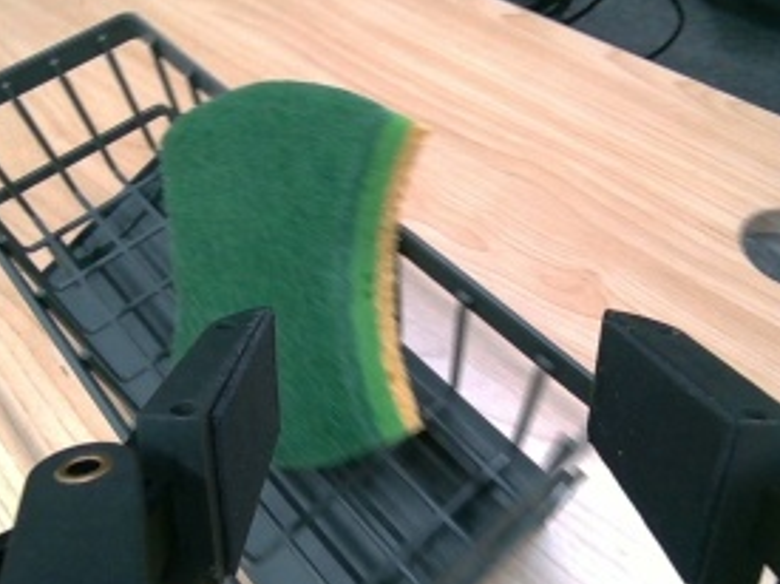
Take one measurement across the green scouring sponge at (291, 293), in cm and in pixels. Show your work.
Actual size ≈ 9.6 cm
Edges: (290, 83), (293, 466)
Size in the image = sqrt((293 - 290)^2 + (466 - 83)^2) = 383 px
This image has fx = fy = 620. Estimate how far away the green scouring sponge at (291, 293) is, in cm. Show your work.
Distance = focal length * actual size / size in the image = 620 * 9.6 / 383 = 15.5 cm
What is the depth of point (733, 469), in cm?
7.2
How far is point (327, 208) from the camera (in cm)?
14.7
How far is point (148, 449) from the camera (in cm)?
7.1
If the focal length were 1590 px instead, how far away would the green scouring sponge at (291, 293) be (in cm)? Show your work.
Distance = focal length * actual size / size in the image = 1590 * 9.6 / 383 = 39.9 cm
